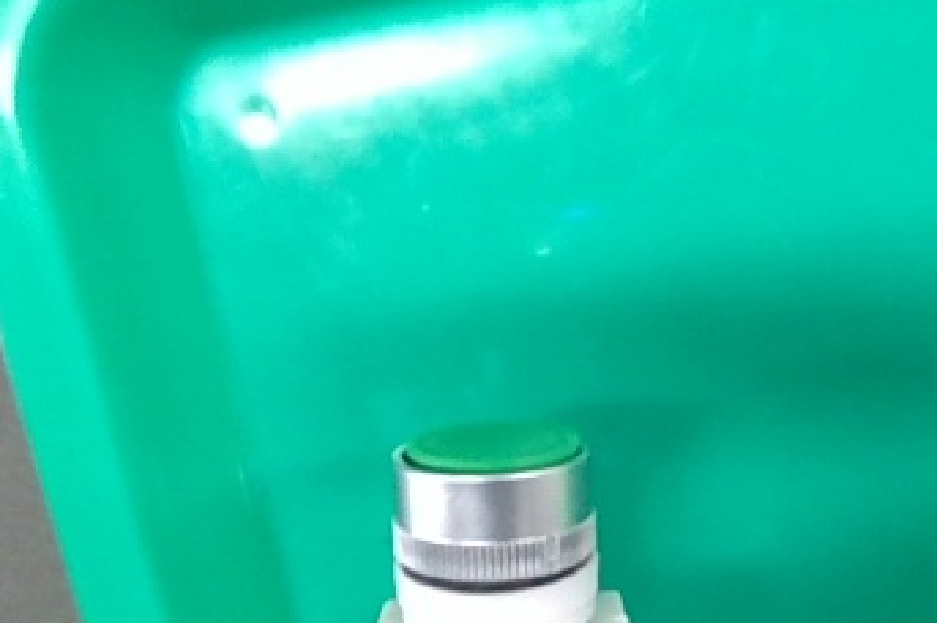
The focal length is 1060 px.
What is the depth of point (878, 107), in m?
0.181
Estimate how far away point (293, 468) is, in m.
0.198
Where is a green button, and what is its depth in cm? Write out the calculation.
Pixel: (468, 449)
Edge pixels: (405, 449), (580, 449)
Size in the image = 580 − 405 = 175 px
Real size ≈ 2.4 cm
Depth = focal length × real size ÷ size in the image = 1060 × 2.4 ÷ 175 = 14.5 cm
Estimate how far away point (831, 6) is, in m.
0.177
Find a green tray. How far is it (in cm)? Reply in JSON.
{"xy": [911, 140], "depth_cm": 18.2}
